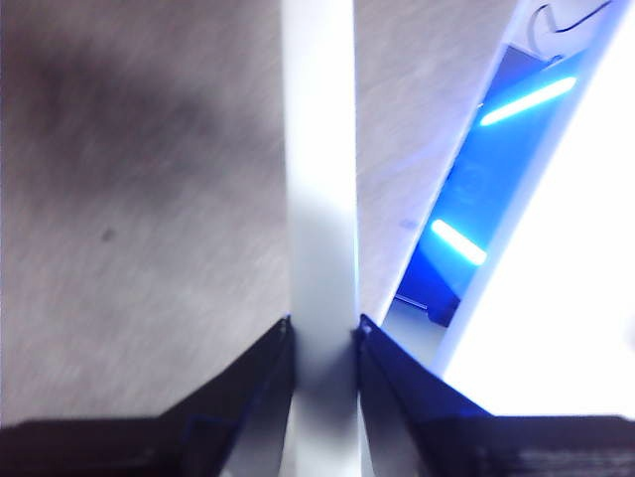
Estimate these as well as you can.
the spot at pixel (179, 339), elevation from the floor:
0.0 cm
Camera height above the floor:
24.0 cm
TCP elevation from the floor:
12.4 cm
